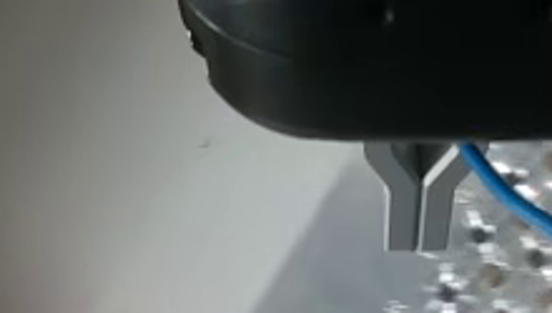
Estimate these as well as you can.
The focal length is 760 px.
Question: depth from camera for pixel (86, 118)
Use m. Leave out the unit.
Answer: 1.62

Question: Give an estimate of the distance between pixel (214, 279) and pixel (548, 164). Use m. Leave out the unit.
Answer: 1.02

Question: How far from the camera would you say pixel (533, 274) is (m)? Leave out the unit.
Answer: 0.21

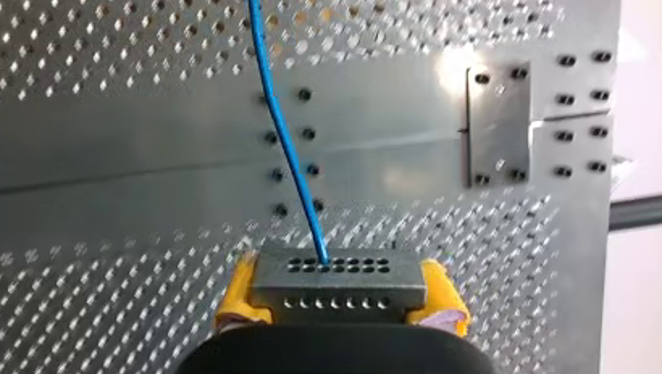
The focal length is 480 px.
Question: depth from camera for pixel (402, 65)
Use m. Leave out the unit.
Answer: 0.38

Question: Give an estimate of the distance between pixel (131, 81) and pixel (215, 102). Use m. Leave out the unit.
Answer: 0.06

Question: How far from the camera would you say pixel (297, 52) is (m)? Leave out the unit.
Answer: 0.37

